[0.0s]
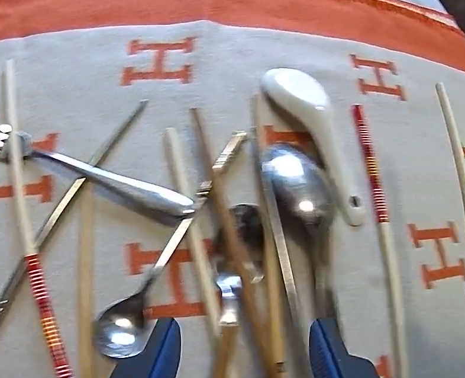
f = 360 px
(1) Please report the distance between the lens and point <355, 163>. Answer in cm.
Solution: 22.9 centimeters from the camera.
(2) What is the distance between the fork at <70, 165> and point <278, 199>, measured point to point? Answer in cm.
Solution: Around 11.8 centimeters, point to point.
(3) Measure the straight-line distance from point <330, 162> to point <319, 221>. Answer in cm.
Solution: ~4.1 centimeters
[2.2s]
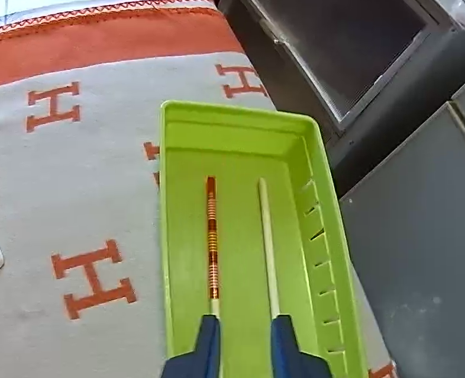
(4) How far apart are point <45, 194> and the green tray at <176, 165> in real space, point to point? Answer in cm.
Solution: About 9.9 centimeters, straight-line.
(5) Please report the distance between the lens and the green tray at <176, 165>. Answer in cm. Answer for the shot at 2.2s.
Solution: It's roughly 26.9 centimeters from the lens.
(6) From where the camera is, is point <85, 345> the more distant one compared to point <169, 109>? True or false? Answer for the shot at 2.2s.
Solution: false
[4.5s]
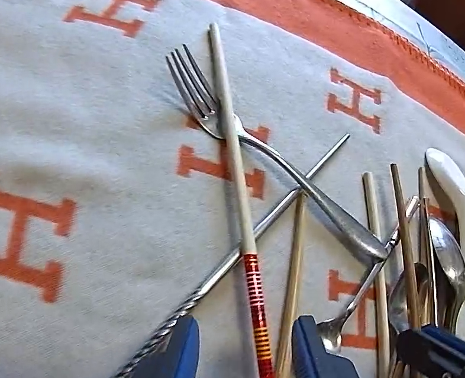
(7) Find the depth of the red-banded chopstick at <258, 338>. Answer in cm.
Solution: I'd say 14.2 centimeters.
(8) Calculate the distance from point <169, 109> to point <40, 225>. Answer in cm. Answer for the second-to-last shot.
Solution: I'd say 11.7 centimeters.
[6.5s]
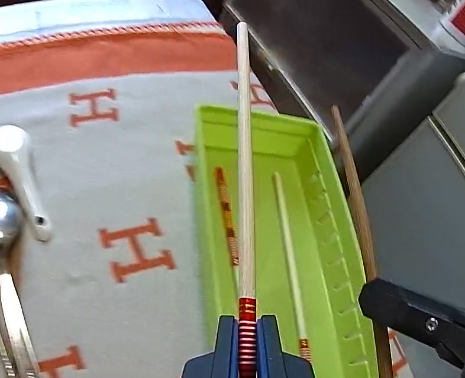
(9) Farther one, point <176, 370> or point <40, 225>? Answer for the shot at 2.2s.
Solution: Point <40, 225> is further away.
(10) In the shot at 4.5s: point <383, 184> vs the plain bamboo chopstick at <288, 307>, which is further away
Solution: Point <383, 184> is the more distant one.
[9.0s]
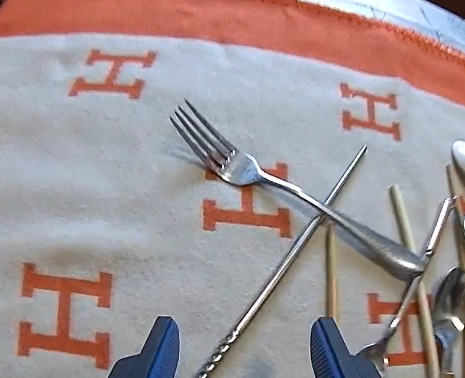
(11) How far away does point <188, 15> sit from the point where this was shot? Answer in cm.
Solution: Looks like 25.7 centimeters.
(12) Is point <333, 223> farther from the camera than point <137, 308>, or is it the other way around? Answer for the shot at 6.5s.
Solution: Point <333, 223> is farther.
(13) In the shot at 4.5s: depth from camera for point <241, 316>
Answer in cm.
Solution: Estimated at 15.5 centimeters.
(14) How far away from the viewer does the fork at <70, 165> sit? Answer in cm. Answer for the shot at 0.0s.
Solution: Estimated at 19.0 centimeters.
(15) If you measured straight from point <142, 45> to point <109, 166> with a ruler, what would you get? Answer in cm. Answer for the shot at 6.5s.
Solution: Around 18.1 centimeters, point to point.
